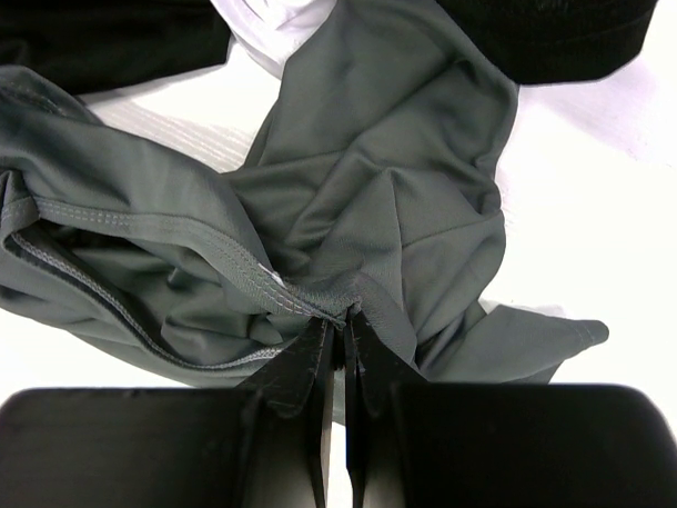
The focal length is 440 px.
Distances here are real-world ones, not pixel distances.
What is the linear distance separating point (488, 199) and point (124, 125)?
0.723 feet

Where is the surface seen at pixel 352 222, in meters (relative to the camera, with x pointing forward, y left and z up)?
(0.217, -0.007, 0.015)

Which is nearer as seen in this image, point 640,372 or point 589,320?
point 589,320

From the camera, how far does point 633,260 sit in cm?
26.3

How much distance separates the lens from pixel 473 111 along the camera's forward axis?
243mm

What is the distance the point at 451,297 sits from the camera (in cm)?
23.9

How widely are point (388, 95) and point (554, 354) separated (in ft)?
0.558

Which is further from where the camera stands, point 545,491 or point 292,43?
point 292,43

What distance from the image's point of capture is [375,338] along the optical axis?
0.360 ft

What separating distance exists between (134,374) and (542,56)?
0.943ft

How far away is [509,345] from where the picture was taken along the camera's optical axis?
0.248 m

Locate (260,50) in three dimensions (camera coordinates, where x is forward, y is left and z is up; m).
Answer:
(0.245, 0.044, 0.114)

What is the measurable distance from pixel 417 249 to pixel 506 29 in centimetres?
12.7

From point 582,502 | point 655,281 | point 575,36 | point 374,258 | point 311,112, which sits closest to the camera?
point 582,502

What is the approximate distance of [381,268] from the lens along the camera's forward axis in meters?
0.208

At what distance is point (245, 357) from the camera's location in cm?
24.0

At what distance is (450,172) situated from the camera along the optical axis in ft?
0.789

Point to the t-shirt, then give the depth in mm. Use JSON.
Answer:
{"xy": [354, 212], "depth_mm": 219}
